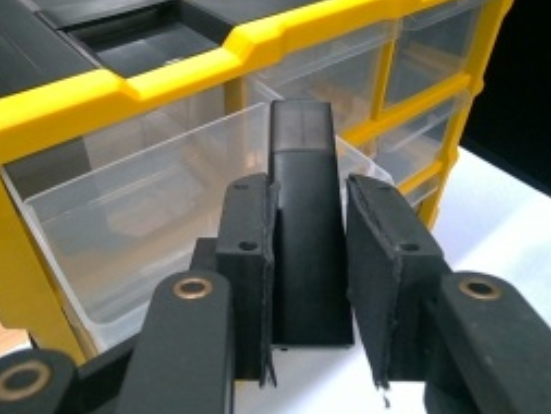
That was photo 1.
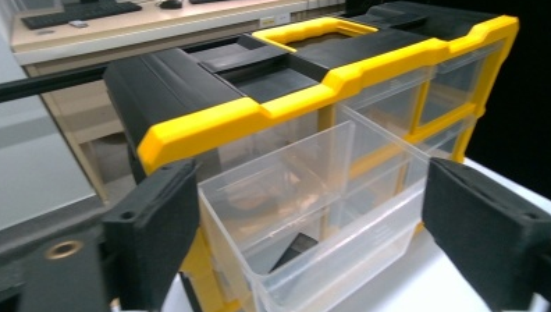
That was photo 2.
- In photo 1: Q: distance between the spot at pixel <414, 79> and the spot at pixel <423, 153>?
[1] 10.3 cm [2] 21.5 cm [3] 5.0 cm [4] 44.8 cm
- [1] 10.3 cm
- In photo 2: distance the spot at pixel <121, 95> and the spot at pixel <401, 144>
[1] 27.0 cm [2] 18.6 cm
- [2] 18.6 cm
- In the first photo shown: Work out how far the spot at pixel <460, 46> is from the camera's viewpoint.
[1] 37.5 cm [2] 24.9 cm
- [1] 37.5 cm
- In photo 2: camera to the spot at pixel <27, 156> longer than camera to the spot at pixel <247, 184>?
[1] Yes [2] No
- [1] Yes
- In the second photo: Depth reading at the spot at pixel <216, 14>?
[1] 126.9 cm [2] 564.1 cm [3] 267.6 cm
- [1] 126.9 cm
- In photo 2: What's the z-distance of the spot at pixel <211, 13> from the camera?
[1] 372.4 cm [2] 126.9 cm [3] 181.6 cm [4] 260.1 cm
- [2] 126.9 cm
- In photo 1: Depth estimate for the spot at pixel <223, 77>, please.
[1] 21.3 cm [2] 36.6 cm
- [1] 21.3 cm
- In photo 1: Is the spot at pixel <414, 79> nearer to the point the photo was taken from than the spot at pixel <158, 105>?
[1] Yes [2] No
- [2] No
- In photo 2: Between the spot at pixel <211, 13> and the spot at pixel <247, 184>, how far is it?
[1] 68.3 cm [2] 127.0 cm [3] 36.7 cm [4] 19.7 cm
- [2] 127.0 cm
